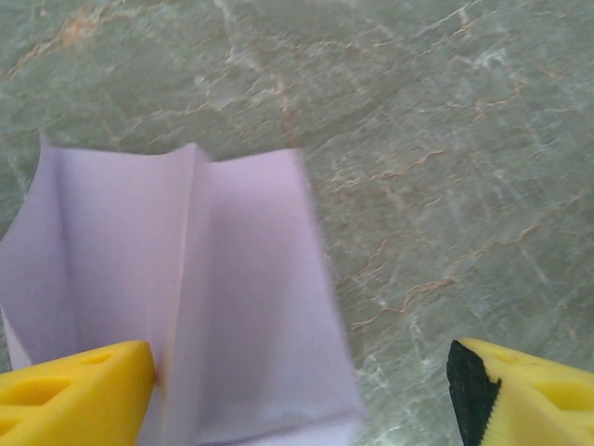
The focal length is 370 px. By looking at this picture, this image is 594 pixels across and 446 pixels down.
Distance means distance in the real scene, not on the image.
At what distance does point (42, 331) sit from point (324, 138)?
5.19 inches

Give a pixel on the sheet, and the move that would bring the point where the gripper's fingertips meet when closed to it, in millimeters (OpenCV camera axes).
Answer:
[186,288], offset (-41, -11, 43)

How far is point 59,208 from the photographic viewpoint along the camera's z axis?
0.437ft

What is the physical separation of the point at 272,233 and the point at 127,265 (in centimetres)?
5.6

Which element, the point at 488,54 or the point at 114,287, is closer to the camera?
the point at 114,287

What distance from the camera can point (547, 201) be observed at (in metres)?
0.192

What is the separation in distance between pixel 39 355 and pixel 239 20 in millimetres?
158

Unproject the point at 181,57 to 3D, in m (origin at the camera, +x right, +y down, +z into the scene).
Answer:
(-0.048, -0.072, 0.157)

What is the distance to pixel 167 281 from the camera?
136mm

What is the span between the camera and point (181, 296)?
0.444ft

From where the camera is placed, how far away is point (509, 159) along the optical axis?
0.627 ft

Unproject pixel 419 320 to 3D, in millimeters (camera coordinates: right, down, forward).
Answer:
(55, 42, 158)

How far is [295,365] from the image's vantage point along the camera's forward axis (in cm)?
14.1

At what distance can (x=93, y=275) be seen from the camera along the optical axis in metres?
0.131

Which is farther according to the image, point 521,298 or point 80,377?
point 521,298

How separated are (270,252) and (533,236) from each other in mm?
136

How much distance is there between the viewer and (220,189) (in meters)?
0.148
